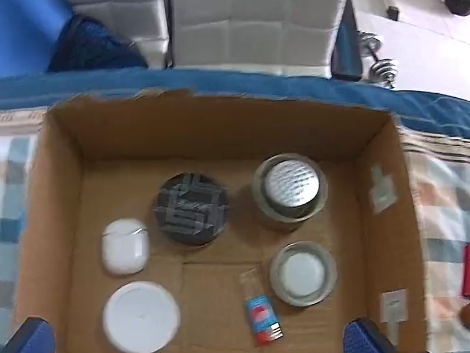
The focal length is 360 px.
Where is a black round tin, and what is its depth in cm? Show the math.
Position in the image: (192, 207)
Edge pixels: (155, 199), (226, 218)
Span in pixels = √((226 − 155)² + (218 − 199)²) = 73 px
Physical span ≈ 7.2 cm
Distance = focal length × physical span / span in pixels = 360 × 7.2 / 73 = 35.5 cm
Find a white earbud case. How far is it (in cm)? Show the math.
Position in the image: (125, 245)
Edge pixels: (125, 219), (125, 275)
Span in pixels = 275 − 219 = 56 px
Physical span ≈ 5.6 cm
Distance = focal length × physical span / span in pixels = 360 × 5.6 / 56 = 36.0 cm
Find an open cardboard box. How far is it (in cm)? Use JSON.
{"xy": [391, 239], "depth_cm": 30.8}
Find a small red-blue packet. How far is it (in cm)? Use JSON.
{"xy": [263, 321], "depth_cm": 33.0}
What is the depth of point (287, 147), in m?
0.369
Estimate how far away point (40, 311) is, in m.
0.279
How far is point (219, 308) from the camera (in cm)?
34.7
